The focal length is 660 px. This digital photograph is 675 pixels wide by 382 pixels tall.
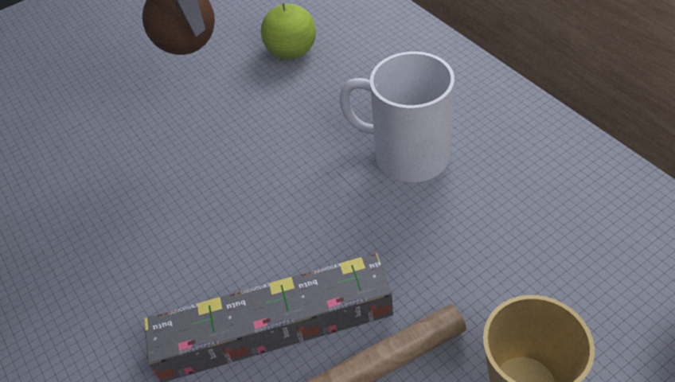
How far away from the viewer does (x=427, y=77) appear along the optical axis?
641mm

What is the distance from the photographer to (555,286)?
568 mm

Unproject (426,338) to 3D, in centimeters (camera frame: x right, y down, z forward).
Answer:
(7.0, 11.6, 52.3)

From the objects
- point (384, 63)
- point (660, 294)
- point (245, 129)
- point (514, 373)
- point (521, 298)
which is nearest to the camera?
point (521, 298)

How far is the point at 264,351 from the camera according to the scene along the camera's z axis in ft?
1.81

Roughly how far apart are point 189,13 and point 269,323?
0.27 meters

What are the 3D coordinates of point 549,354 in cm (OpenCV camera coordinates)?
(16.3, 12.5, 50.9)

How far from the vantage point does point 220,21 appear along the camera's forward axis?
85.6 centimetres

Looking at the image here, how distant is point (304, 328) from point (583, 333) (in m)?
0.21

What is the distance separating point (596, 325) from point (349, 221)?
234 millimetres

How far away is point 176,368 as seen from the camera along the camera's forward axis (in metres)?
0.53

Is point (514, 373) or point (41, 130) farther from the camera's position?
point (41, 130)

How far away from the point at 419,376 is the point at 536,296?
0.384 feet

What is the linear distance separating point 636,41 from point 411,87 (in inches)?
11.57

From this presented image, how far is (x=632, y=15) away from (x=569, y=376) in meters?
0.45

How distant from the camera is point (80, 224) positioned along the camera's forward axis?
66.2 cm

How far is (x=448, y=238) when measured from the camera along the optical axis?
610 mm

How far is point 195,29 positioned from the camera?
59.6cm

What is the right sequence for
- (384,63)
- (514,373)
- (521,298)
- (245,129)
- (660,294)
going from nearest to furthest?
(521,298) → (514,373) → (660,294) → (384,63) → (245,129)

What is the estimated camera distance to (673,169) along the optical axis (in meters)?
0.81

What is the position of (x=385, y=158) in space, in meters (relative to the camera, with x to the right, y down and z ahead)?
(0.047, -0.031, 0.648)

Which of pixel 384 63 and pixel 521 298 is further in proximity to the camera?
pixel 384 63

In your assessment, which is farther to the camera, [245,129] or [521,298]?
[245,129]
